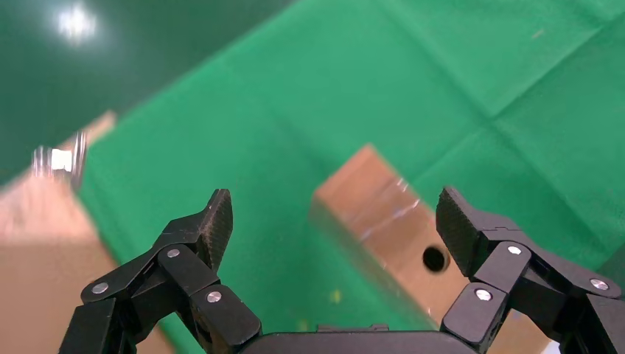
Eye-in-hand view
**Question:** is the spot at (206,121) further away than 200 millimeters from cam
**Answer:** Yes.

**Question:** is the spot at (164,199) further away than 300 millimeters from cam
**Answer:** Yes.

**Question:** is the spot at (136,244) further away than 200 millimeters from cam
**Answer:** Yes.

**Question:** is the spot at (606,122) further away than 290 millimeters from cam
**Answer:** Yes.

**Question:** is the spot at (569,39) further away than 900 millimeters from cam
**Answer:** No.

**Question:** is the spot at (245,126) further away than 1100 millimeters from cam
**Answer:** No.

